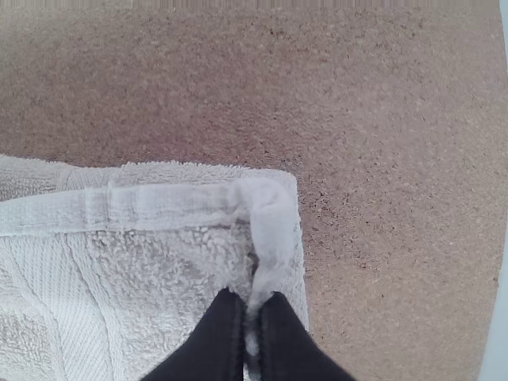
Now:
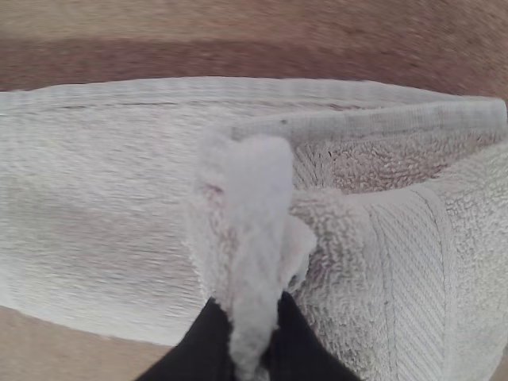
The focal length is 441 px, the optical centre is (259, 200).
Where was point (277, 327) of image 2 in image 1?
on the gripper
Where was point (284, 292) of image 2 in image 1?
on the gripper
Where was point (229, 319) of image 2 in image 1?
on the gripper
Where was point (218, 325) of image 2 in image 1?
on the gripper
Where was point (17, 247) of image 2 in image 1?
out of view
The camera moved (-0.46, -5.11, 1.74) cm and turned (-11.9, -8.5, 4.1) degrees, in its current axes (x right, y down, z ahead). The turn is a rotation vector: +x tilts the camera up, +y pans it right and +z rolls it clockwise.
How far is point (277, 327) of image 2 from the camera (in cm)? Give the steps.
Match in image 1: it moves with the camera, so can't triangulate
Depth ~ 7.2 cm
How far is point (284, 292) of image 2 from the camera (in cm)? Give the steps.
Match in image 1: it moves with the camera, so can't triangulate
Depth ~ 9.0 cm
